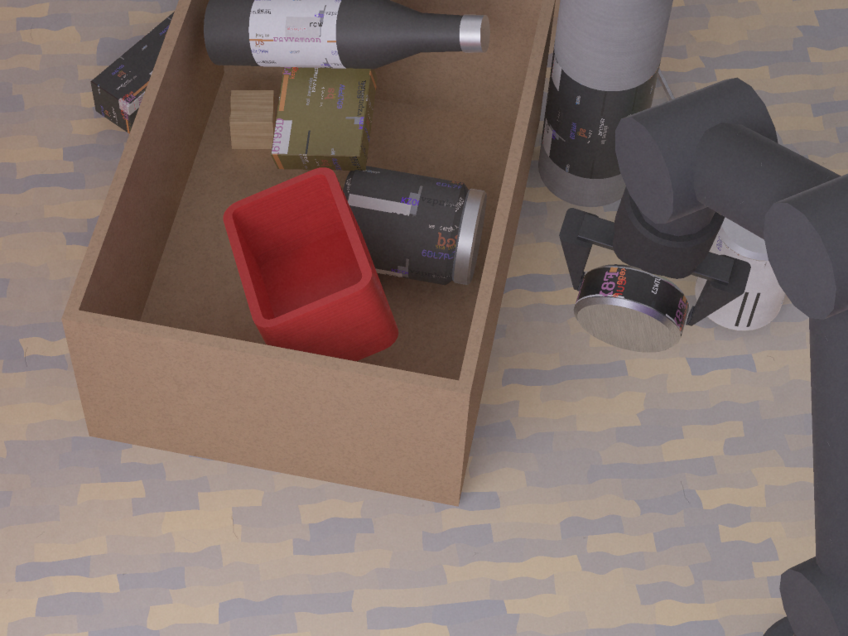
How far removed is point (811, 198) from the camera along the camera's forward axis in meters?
1.057

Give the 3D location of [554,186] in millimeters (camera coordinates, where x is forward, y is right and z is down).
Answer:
(1622, 114, -115)

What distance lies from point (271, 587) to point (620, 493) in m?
0.285

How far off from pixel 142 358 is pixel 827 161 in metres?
0.663

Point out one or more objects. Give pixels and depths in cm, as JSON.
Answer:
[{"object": "bin", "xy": [308, 267], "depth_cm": 148.8}, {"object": "box", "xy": [324, 118], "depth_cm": 152.6}]

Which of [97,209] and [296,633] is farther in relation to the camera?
[97,209]

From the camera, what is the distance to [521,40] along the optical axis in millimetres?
1579

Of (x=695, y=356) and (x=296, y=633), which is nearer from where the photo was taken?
(x=296, y=633)

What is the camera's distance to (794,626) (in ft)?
4.160

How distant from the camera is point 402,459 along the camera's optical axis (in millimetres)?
1412

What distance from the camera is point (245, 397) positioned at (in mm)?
1381

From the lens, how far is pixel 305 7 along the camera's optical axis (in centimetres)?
150.1

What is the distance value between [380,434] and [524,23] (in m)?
0.395

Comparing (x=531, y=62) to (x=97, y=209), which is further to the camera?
(x=97, y=209)

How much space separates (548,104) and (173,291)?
35.2cm

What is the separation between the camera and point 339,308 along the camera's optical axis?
1.367 m

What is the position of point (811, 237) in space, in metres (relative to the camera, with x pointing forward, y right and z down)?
(1.046, 0.218, -0.045)

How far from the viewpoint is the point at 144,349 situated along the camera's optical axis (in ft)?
4.437
